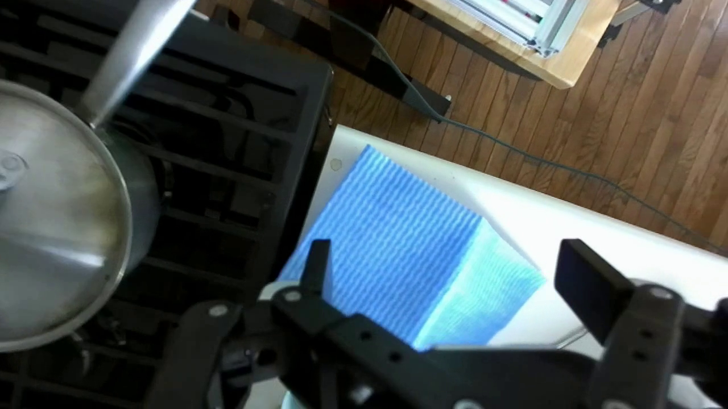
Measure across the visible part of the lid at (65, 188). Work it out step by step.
Actual span: about 15.7 cm
Edges: (65, 108), (65, 334)
Apparent span = 334 - 108 = 226 px
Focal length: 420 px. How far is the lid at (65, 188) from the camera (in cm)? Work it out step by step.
Depth = focal length * actual span / apparent span = 420 * 15.7 / 226 = 29.2 cm
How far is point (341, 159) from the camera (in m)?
0.428
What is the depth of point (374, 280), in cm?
40.2
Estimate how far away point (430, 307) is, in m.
0.388
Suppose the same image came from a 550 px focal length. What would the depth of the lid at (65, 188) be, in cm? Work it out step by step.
Depth = focal length * actual span / apparent span = 550 * 15.7 / 226 = 38.2 cm
